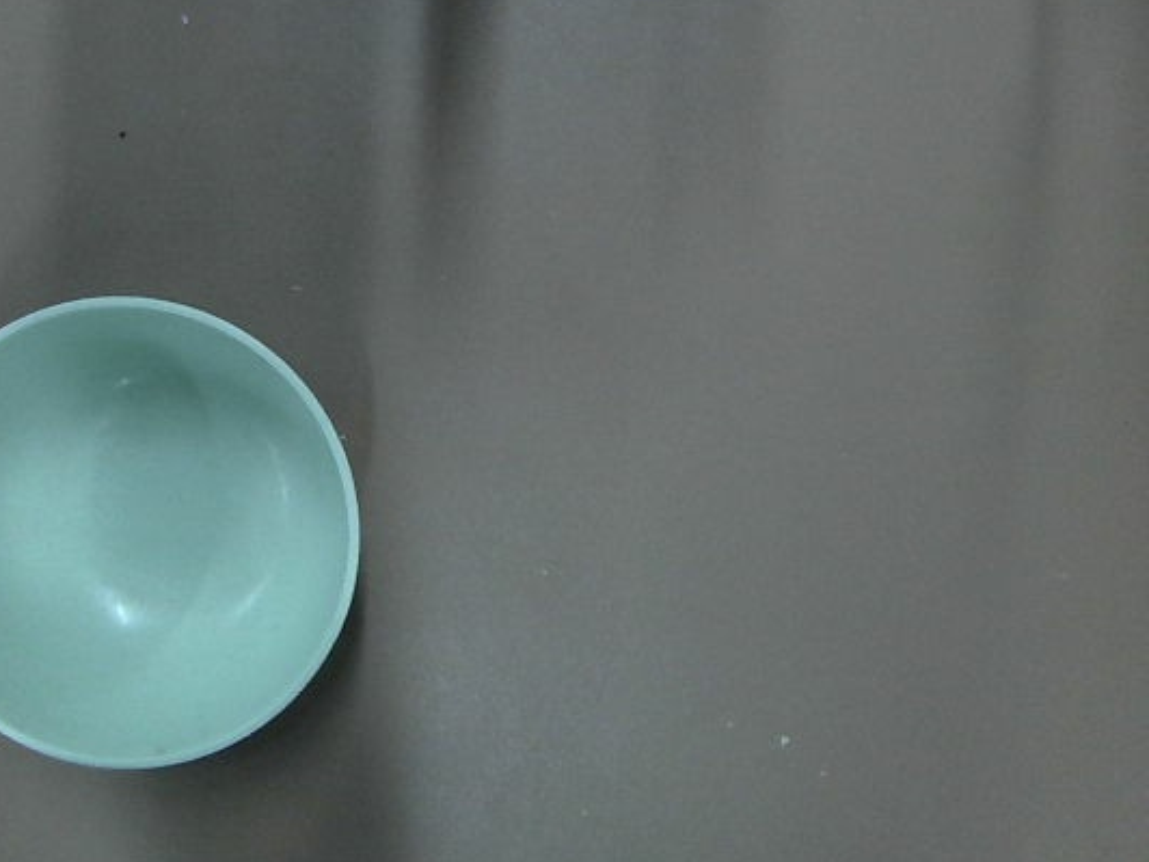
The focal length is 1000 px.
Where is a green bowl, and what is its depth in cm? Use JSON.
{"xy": [124, 502], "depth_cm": 33.9}
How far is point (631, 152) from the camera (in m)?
0.334
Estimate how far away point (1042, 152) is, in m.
0.334
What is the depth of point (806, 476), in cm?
33.9
